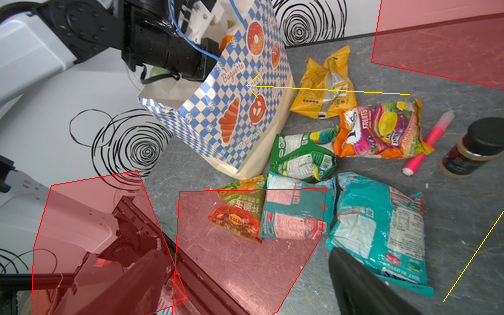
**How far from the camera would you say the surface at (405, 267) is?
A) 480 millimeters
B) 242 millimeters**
B)

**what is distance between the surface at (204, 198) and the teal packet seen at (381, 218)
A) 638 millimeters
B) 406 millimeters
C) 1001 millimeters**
B)

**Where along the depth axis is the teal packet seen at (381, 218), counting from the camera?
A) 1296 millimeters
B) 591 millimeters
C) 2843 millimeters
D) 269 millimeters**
D)

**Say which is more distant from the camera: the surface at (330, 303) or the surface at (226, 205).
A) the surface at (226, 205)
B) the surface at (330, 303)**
A)

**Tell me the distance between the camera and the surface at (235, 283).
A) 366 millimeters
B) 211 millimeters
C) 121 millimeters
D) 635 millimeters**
A)

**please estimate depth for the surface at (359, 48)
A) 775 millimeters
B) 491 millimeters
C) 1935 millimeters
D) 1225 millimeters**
B)

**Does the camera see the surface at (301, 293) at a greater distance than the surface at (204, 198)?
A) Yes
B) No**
B)

